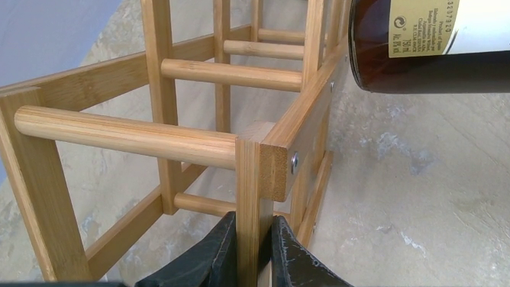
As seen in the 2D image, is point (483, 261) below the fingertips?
Yes
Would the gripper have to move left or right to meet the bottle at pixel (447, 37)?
Right
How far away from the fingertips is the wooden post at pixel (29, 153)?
10.0 centimetres
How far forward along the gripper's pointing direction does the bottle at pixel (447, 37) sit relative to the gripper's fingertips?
8.0 centimetres
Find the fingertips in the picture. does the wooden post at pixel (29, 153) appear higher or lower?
Higher
